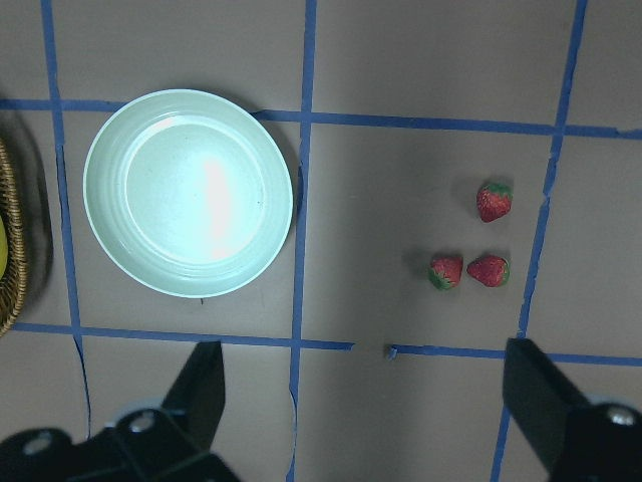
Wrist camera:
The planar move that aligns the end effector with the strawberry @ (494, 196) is 0.133 m right and 0.021 m up.
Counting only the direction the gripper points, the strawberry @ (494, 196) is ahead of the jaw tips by 0.282 m.
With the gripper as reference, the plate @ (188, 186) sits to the left.
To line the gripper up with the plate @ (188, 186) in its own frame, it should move 0.154 m left and 0.027 m up.
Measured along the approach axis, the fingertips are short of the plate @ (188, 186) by 0.303 m.
